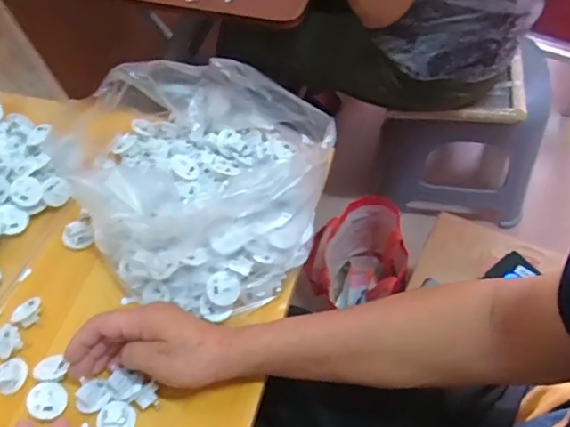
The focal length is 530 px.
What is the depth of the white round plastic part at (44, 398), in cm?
47.7
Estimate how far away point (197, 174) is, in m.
0.502
